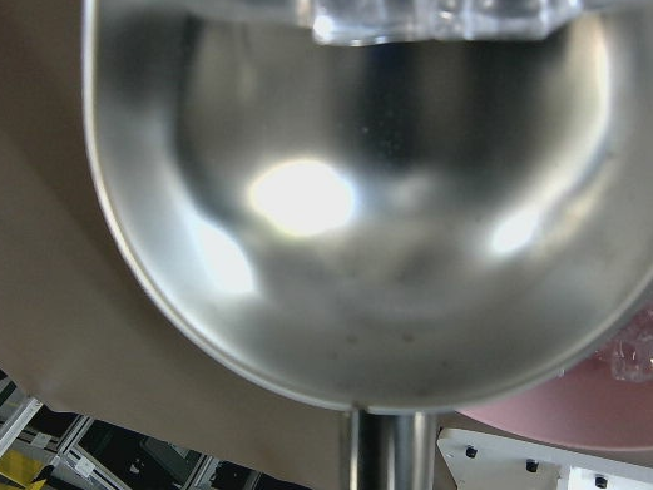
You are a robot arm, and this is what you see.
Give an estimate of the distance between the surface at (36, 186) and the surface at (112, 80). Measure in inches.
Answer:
About 22.0 in apart.
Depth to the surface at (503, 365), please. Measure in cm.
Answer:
Approximately 9.3 cm.
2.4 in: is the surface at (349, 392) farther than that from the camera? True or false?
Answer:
true
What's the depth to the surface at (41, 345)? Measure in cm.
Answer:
I'd estimate 96.0 cm.
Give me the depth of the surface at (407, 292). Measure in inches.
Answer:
Around 3.9 in.
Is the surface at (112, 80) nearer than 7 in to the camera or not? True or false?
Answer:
true
